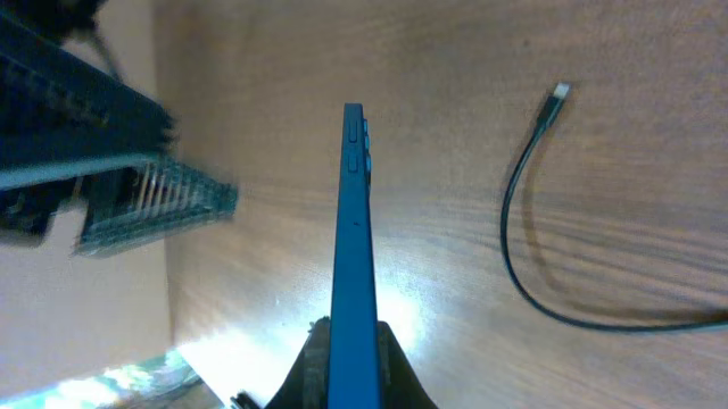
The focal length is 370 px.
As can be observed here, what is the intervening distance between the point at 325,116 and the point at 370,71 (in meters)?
0.07

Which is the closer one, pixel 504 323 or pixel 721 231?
pixel 721 231

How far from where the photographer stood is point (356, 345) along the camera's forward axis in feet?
0.23

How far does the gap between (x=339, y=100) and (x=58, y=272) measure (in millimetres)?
686

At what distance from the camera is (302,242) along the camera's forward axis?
0.43m

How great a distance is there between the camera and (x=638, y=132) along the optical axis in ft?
0.65

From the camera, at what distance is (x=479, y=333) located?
10.91 inches

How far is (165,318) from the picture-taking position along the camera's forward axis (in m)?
0.84

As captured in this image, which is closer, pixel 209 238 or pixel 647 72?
pixel 647 72

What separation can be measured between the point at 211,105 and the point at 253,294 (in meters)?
0.30

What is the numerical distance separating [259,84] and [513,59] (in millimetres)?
331

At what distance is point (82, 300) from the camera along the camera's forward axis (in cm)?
73.0

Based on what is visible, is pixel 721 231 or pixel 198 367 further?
pixel 198 367

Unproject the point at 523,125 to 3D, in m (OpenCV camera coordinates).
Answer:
(0.107, -0.051, 0.241)

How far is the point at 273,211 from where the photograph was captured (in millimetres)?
473

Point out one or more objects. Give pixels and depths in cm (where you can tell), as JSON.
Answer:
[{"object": "charger", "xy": [505, 239], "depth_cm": 25.3}, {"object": "bench", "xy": [659, 148], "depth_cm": 19.2}, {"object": "phone", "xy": [355, 216]}]

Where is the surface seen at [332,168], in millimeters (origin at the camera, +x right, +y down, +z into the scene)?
(-29, -36, 383)

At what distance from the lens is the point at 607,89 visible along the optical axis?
0.677 ft
